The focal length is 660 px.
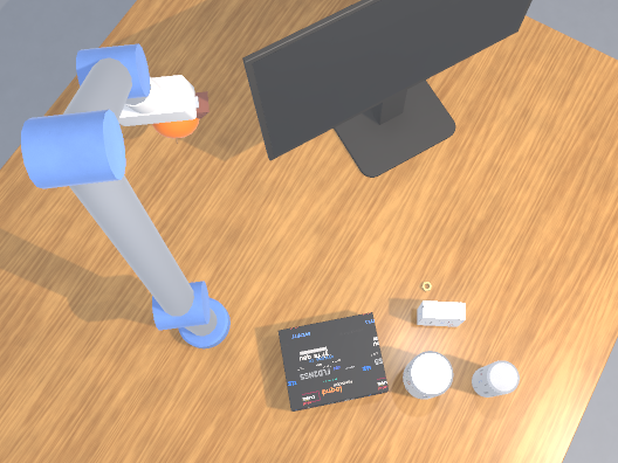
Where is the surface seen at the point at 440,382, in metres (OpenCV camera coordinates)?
(0.216, 0.248, 1.072)

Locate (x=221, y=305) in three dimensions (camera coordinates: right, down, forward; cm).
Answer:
(-15.6, 13.4, 120.4)

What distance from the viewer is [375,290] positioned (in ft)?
4.04

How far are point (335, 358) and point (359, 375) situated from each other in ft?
0.17

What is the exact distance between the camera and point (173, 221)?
1287 millimetres

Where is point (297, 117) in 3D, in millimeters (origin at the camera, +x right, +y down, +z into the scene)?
(-18, -186, 1073)

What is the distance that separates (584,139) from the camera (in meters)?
1.30

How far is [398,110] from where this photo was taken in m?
1.30

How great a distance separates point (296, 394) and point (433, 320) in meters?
0.27

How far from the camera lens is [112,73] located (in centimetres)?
79.0

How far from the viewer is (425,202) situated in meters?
1.28

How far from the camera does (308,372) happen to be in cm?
113.1

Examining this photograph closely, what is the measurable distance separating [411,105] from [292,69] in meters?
0.46

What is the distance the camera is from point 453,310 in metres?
1.13

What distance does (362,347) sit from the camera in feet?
3.73

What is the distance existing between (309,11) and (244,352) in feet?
2.41
